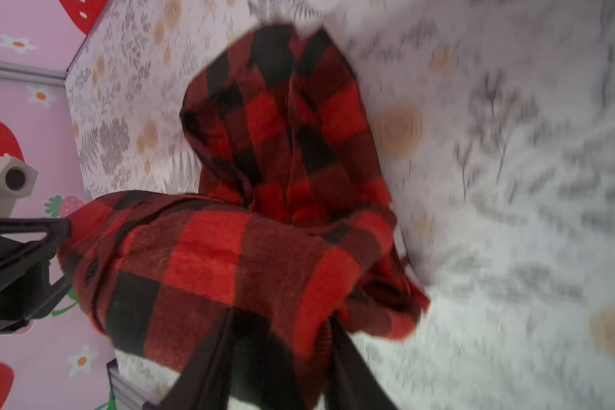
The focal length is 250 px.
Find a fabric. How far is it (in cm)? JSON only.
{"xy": [285, 108], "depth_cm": 22.0}
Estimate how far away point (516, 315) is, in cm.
16.1
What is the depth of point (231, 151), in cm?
26.0
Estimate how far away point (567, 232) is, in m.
0.144
